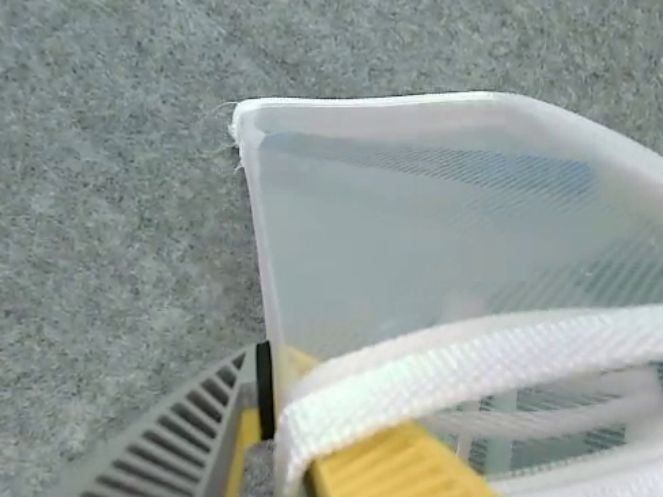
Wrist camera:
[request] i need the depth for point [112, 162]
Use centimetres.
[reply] 26.0 centimetres
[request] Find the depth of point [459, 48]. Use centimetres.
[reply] 30.2 centimetres
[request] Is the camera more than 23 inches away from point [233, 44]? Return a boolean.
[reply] false
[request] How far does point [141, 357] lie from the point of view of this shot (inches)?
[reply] 10.2 inches
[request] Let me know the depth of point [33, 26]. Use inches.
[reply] 10.0 inches
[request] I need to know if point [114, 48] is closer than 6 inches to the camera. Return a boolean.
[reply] false
